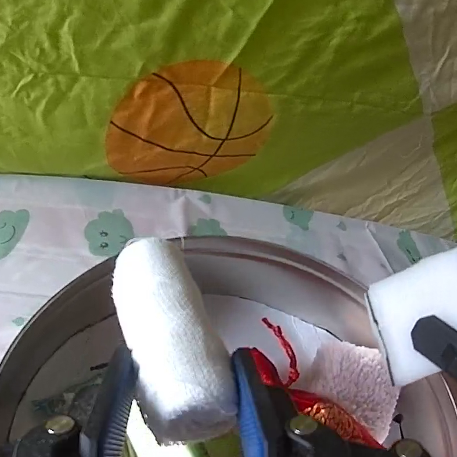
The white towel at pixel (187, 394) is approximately 2.8 cm in width.
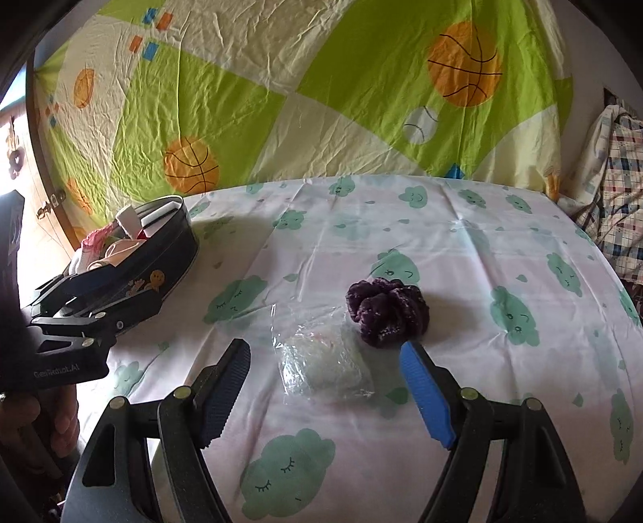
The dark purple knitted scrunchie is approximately 5.4 cm in width.
